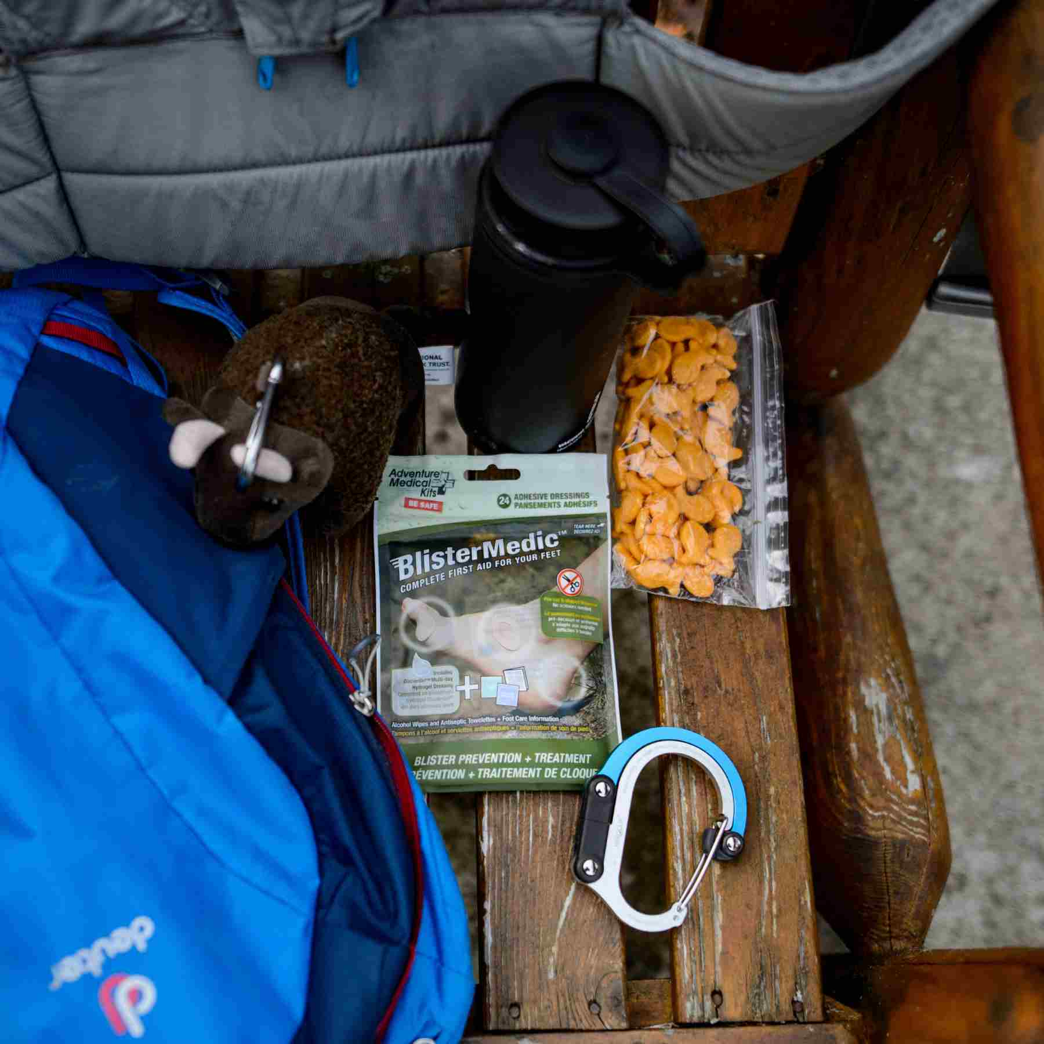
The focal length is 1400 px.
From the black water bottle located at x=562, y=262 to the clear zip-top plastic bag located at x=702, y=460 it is 18.2 cm.
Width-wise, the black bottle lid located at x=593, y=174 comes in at 6.8 cm.
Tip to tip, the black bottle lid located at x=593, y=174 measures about 9.8 cm.
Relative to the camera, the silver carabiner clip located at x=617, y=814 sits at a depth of 66.7 cm.
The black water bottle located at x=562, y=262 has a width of 8.4 cm.
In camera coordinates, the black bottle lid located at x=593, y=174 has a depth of 55.2 cm.
